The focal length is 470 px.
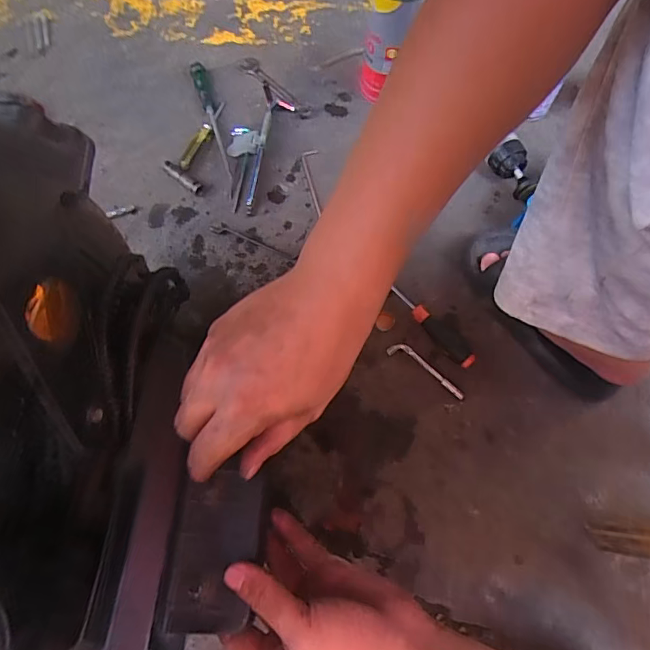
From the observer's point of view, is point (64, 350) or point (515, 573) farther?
point (515, 573)

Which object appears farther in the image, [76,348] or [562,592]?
[562,592]

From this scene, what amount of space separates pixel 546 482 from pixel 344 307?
0.489m

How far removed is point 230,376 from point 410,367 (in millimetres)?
442

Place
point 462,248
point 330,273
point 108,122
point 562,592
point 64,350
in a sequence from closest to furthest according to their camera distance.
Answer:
1. point 330,273
2. point 64,350
3. point 562,592
4. point 462,248
5. point 108,122

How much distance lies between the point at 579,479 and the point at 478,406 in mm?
151

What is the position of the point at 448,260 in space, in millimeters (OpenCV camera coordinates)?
(186, -97, 709)

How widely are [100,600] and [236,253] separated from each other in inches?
19.76

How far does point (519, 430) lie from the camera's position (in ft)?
2.051

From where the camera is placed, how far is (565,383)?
645 millimetres

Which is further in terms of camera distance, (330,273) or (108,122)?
(108,122)

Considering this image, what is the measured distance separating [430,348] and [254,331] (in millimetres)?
439

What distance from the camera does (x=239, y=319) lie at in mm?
270

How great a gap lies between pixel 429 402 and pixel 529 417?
0.438ft

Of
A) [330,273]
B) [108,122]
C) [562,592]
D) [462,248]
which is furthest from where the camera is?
[108,122]

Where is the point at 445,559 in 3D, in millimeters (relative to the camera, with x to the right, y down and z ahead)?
(147, 286, 575)

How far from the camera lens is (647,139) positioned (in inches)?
11.01

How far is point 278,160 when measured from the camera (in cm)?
76.7

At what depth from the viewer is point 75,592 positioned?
0.332 m

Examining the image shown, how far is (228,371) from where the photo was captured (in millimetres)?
251

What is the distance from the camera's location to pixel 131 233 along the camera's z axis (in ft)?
2.358

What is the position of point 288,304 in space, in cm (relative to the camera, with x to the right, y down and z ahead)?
(-2.1, -1.2, 26.7)

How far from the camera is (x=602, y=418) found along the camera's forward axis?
0.627 m
